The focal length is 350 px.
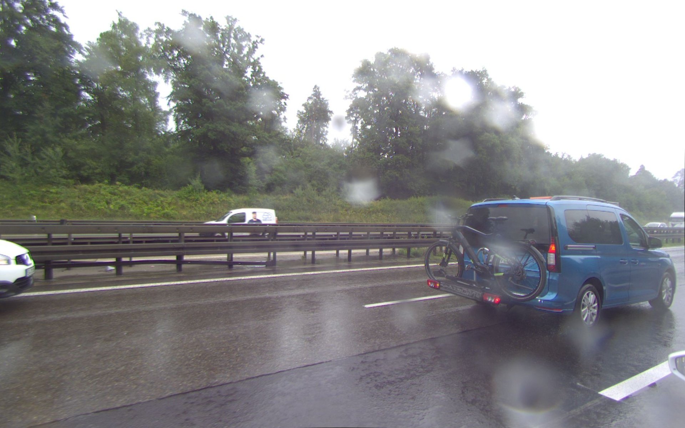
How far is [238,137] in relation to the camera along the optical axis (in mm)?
43552

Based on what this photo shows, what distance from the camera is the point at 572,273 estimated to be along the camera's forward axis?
4.54 metres

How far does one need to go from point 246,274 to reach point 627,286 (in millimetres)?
7502

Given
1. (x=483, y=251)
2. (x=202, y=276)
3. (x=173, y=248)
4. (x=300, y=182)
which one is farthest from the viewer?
(x=300, y=182)

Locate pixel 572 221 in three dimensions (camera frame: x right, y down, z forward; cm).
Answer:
(303, 6, 467)

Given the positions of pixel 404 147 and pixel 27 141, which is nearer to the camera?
pixel 27 141

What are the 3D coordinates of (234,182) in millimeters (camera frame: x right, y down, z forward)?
(-14387, -4219, 45636)

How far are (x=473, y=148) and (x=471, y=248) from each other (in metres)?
58.1

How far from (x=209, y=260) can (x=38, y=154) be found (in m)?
37.9

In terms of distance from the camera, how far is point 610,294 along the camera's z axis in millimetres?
5247

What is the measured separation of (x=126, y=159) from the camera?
40.0 meters

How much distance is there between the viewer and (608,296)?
5127 mm

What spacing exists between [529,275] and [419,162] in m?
54.5

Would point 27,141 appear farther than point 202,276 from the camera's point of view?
Yes

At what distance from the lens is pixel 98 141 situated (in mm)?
38640

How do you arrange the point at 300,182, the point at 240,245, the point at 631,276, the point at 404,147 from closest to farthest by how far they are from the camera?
the point at 631,276 < the point at 240,245 < the point at 300,182 < the point at 404,147

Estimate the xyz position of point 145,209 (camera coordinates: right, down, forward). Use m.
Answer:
(-17.73, -0.60, 31.20)

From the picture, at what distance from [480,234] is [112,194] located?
3435 cm

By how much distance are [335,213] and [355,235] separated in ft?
89.3

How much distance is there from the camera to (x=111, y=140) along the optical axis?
37.9 meters

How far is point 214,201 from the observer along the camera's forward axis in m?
35.4

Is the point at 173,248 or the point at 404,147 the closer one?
the point at 173,248

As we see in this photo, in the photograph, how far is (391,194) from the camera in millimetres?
58608
